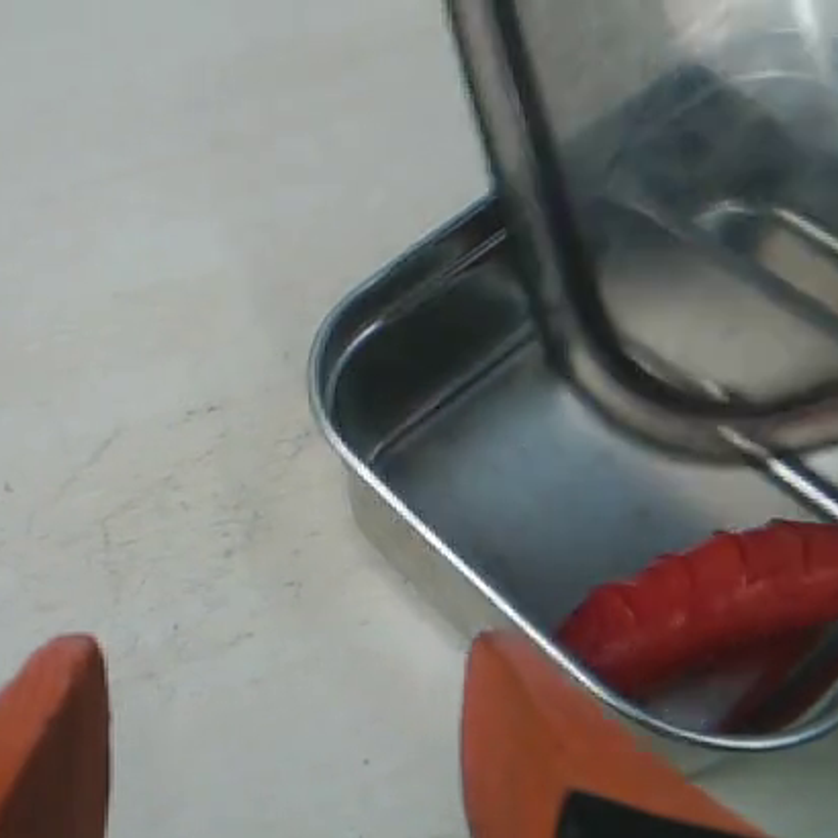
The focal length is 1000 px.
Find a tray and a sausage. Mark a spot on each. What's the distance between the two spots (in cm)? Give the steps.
Tray: at (338, 368), depth ≈ 26.9 cm
Sausage: at (726, 597), depth ≈ 24.7 cm
Gap across the image ≈ 11.0 cm
Depth gap = 26.9 - 24.7 = 2.2 cm
Straight-line distance = √(gap across the image² + depth gap²) = √(11.0² + 2.2²) = 11.2 cm
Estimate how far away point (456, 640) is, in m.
0.28
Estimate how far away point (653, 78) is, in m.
0.31
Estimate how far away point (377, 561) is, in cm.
29.6
